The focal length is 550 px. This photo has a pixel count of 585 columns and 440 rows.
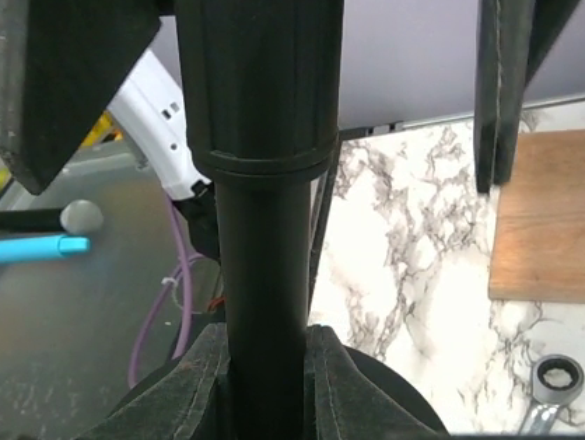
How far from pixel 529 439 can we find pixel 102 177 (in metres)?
0.904

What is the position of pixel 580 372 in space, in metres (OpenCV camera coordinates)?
(0.215, 0.113, 0.398)

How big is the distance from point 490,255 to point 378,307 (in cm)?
11.7

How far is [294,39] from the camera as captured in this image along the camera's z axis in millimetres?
76

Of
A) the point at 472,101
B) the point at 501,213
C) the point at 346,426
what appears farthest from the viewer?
the point at 472,101

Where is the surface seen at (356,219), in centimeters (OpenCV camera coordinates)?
(7.1, 0.0, 61.8)

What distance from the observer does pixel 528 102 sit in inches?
27.04

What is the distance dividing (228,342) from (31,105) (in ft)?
0.196

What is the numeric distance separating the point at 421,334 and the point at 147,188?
485mm

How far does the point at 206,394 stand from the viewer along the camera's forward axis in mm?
94

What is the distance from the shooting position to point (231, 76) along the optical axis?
0.257ft

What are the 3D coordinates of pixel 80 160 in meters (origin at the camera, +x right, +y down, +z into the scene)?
(-0.357, -0.099, 0.937)

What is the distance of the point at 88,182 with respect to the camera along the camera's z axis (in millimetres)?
881

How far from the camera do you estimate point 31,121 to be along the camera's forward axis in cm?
10.5

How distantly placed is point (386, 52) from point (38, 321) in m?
0.550

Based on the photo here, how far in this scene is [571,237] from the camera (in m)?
0.487

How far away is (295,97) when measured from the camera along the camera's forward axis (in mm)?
80

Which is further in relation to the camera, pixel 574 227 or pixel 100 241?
pixel 100 241

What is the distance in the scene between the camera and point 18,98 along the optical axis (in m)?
0.102

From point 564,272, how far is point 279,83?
0.454m

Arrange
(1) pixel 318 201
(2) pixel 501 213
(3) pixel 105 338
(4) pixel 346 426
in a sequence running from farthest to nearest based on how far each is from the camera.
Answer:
(1) pixel 318 201 → (3) pixel 105 338 → (2) pixel 501 213 → (4) pixel 346 426

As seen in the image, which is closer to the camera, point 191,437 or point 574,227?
point 191,437

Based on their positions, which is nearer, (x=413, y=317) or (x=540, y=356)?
(x=540, y=356)
